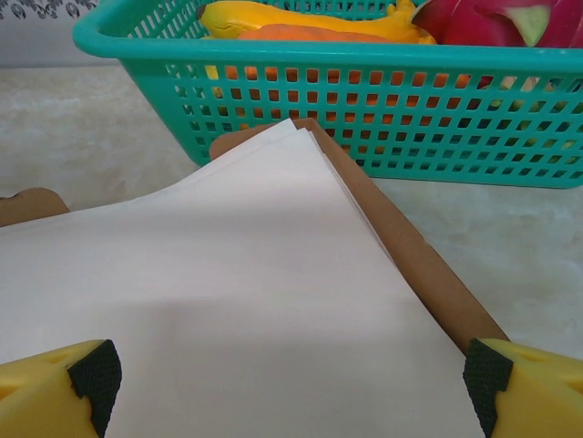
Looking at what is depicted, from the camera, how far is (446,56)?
15.6cm

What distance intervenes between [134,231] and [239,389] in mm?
89

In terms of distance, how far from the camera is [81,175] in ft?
0.88

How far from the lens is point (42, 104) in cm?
34.0

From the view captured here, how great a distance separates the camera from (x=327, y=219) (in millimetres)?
175

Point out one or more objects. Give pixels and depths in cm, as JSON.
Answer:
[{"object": "brown board", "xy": [409, 259], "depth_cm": 15.9}, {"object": "teal basket", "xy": [383, 99], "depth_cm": 18.8}]

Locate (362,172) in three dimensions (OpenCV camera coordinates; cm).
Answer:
(3.6, -2.5, 18.1)

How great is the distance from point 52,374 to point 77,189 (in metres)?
0.22

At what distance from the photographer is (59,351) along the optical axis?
0.271ft

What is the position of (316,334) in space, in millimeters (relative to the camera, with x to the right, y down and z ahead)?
(10, 43, 137)

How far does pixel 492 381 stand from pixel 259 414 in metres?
0.07

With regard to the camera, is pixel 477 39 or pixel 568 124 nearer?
pixel 568 124

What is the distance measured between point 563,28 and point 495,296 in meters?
0.19

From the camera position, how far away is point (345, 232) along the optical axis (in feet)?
0.56

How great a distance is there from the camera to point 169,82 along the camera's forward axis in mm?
190

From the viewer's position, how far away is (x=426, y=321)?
14.3 cm

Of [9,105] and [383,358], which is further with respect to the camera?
[9,105]

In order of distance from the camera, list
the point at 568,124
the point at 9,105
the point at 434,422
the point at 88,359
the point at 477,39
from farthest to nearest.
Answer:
the point at 9,105 > the point at 477,39 > the point at 568,124 > the point at 434,422 > the point at 88,359
